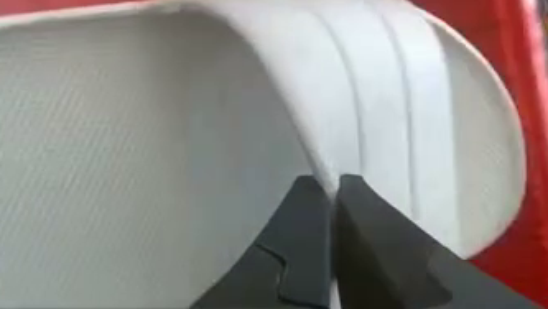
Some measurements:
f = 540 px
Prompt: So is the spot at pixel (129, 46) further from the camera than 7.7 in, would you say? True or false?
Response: false

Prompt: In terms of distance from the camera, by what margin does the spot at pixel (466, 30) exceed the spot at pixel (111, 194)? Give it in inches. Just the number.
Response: 7.0

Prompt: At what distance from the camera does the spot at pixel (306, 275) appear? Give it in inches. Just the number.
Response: 2.7

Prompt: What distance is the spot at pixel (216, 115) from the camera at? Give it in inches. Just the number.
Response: 6.2

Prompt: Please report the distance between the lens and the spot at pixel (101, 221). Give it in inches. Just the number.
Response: 6.1

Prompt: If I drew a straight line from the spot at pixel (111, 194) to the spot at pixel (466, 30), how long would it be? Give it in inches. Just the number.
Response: 10.3

